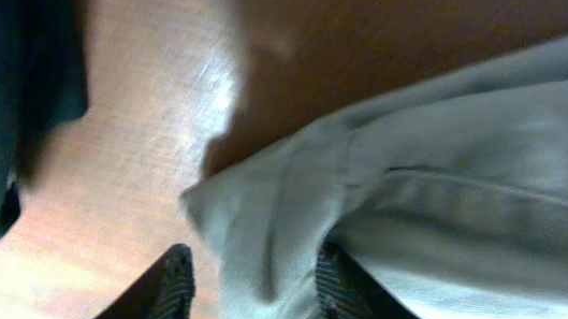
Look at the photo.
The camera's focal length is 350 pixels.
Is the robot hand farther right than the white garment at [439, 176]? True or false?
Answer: false
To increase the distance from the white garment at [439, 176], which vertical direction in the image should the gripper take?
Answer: down
